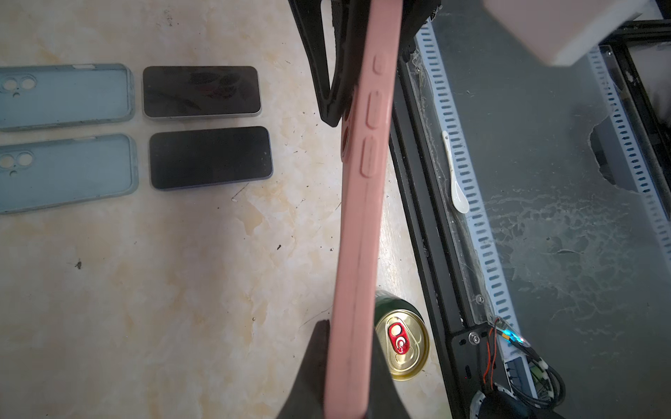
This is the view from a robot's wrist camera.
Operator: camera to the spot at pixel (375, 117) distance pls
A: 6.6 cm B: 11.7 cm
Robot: A
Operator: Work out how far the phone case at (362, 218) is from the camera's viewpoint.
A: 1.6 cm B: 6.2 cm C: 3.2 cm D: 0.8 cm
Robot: B
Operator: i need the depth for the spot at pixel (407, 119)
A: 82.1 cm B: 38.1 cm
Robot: B
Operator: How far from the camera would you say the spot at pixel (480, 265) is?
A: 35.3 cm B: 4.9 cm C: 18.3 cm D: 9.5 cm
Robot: A
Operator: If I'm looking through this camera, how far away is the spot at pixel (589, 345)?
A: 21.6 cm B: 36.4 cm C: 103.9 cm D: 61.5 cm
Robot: B
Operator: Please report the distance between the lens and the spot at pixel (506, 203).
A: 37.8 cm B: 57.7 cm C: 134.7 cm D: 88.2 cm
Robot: A
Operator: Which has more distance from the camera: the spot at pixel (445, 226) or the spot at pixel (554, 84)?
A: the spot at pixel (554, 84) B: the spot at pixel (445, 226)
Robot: A
